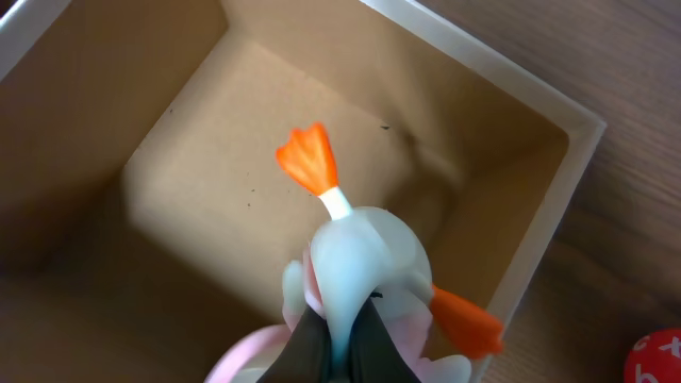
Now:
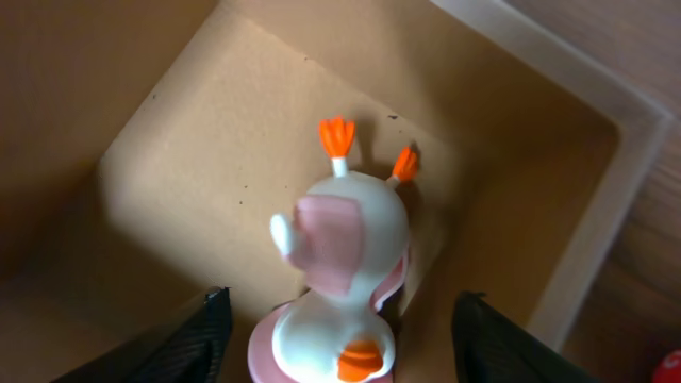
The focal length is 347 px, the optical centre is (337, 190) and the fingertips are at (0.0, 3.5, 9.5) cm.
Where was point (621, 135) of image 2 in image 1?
[570, 141]
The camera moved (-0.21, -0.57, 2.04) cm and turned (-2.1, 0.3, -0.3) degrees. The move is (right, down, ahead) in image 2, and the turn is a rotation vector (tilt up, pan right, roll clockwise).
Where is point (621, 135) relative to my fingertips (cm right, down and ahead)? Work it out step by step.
Same point in image 1: (570, 141)
Lens distortion: small
With the camera's turn undone = (570, 141) rotated by (2.1, -0.3, 0.3) degrees = (569, 129)
Disparity in x = 569 - 621 = -52 px
Pixels from centre = 569 - 337 = 232 px
Depth = (focal length * move right - pixels from centre * move ahead) / disparity = (347 * (-0.21) - 232 * 2.04) / (-52) = (-72.87 - 473.28) / (-52) = -546.15 / (-52) = 10.5 cm
Right of the camera = (x - centre x) * depth / focal length = (621 - 337) * 10.5 / 347 = 8.6 cm
Down from the camera = (y - centre y) * depth / focal length = (135 - 190) * 10.5 / 347 = -1.7 cm
Offset = (right, down, depth) - fingertips = (8.6, -1.7, 10.5) - (0.0, 3.5, 9.5) = (8.6, -5.2, 1.0) cm
Between the fingers? no
